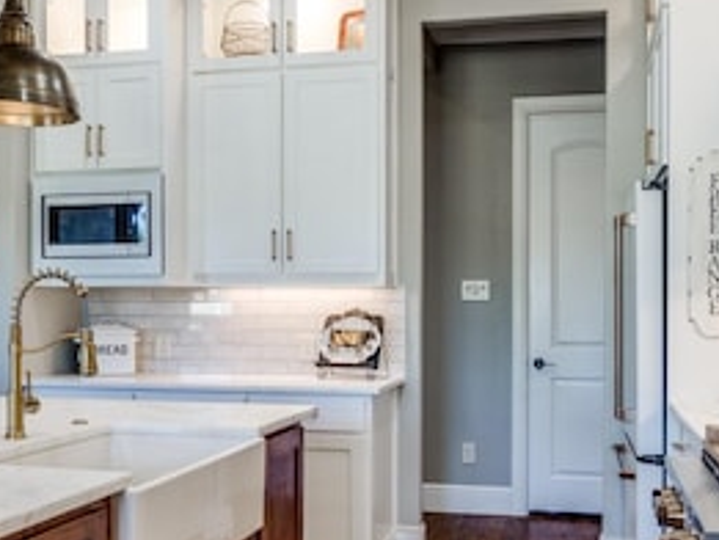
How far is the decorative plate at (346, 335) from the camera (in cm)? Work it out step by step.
Opposite edges: (320, 338), (384, 338)
Real span: about 30.6 cm
Span in the image = 384 - 320 = 64 px
Focal length: about 960 px
Depth = focal length * real span / span in the image = 960 * 30.6 / 64 = 459.0 cm
